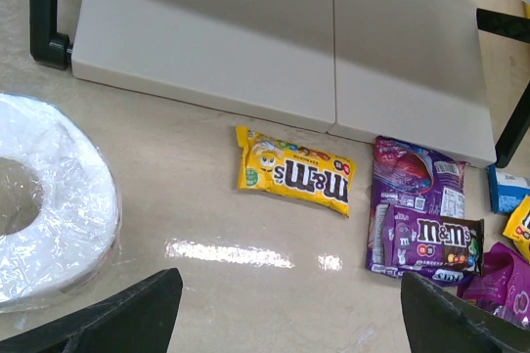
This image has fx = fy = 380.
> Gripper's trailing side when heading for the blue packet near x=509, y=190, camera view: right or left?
Left
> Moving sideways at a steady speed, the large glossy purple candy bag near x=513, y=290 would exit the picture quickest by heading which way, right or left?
Right
